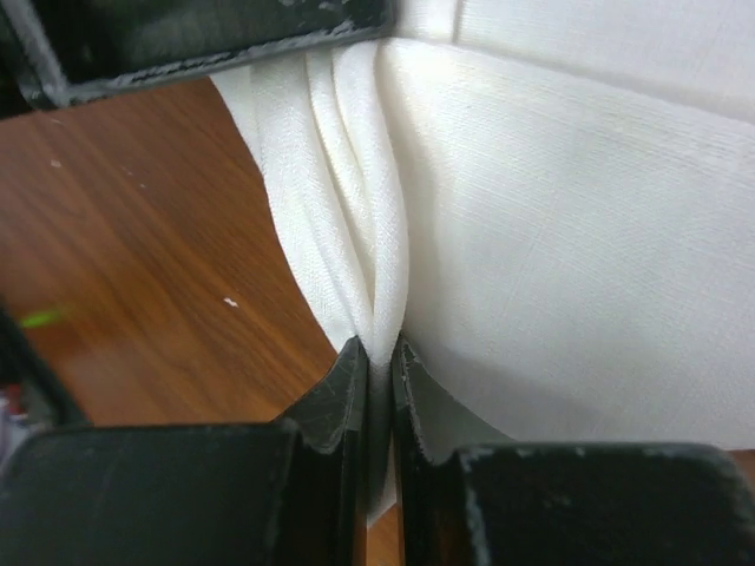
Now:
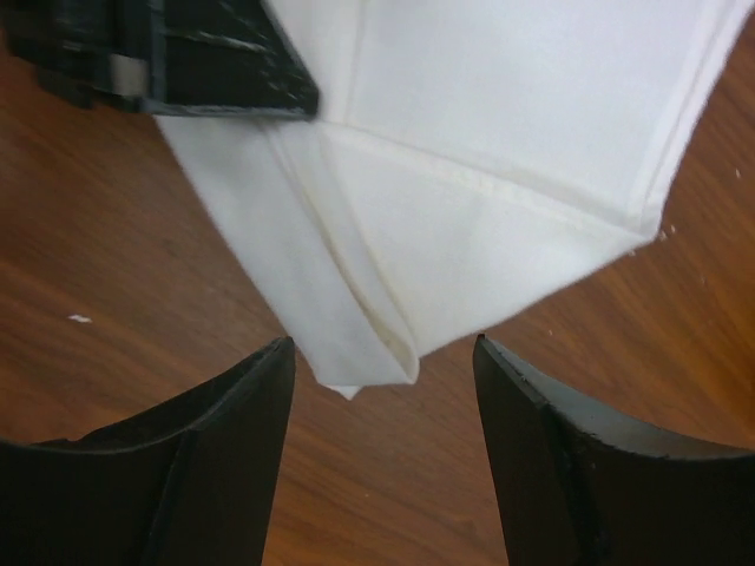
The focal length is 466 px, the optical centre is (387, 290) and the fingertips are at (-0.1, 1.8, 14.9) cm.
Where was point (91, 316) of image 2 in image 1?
[236, 301]
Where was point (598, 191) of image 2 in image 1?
out of view
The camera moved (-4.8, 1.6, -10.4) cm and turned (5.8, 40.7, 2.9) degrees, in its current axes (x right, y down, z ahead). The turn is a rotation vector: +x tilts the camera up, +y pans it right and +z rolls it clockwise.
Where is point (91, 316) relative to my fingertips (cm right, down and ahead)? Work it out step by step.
Match in image 1: (236, 301)
Lens distortion: small
With the camera's turn undone = (236, 301) rotated by (-5.8, -40.7, -2.9) degrees = (-382, 408)
Disparity in x = -382 - 91 = -473 px
Pixels from centre = -382 - 387 = -769 px
Depth = (focal length · move right - pixels from centre · move ahead) / disparity = (466 · (-4.8) - (-769) · (-10.4)) / (-473) = (-2236.8 - 7997.6) / (-473) = -10234.4 / (-473) = 21.6 cm
Right of the camera ≈ -13.9 cm
Down from the camera ≈ 1.2 cm
From the fingertips = (right, down, depth) - fingertips = (-13.9, 1.2, 21.6) - (-0.1, 1.8, 14.9) = (-13.8, -0.6, 6.7) cm
Between the fingers? no
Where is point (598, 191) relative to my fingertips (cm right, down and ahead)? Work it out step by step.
Match in image 1: out of view, so can't triangulate
Depth by eye ≈ 23.9 cm
Right of the camera ≈ 11.0 cm
Down from the camera ≈ -5.1 cm
From the fingertips = (right, down, depth) - fingertips = (11.0, -5.1, 23.9) - (-0.1, 1.8, 14.9) = (11.1, -6.9, 9.0) cm
Between the fingers? no
